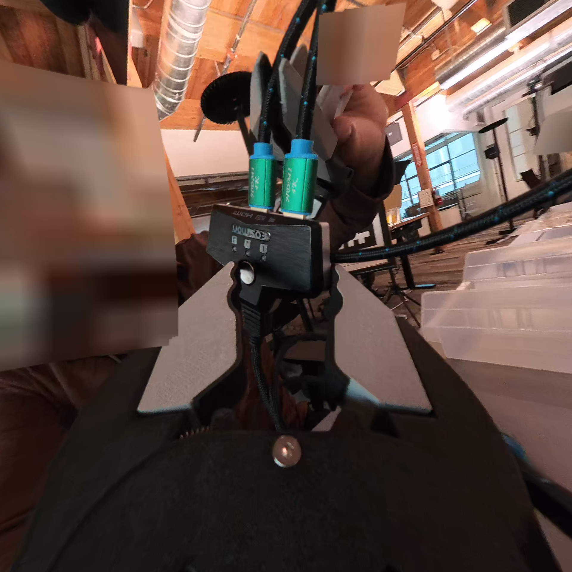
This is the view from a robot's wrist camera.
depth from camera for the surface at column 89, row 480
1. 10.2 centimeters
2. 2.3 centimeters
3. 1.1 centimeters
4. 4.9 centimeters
4
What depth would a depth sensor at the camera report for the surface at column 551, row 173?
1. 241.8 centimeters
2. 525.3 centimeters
1
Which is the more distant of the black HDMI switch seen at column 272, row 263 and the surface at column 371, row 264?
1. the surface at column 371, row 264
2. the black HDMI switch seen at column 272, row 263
1
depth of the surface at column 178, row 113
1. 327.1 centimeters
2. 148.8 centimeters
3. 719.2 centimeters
1
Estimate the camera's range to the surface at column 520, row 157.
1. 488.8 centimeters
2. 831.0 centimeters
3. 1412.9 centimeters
1
